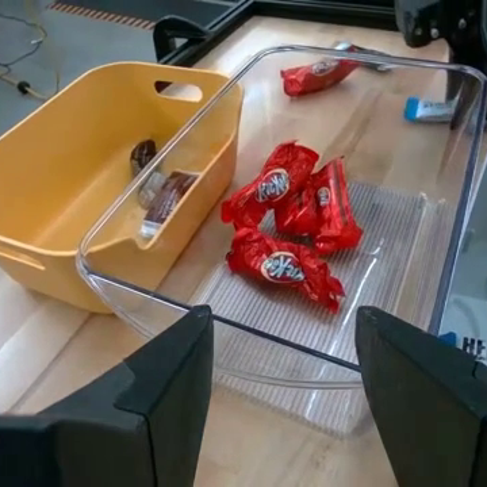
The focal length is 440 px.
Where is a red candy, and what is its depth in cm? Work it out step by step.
Position in the image: (283, 263)
Opposite edges: (231, 243), (343, 289)
Apparent size = √((343 - 231)² + (289 - 243)²) = 121 px
Real size ≈ 8.1 cm
Distance from the camera = focal length × real size / apparent size = 440 × 8.1 / 121 = 29.5 cm
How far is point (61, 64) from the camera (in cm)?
264.4
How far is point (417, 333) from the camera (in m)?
0.088
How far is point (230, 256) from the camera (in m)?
0.305
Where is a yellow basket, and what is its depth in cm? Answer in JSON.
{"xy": [23, 198], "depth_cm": 33.0}
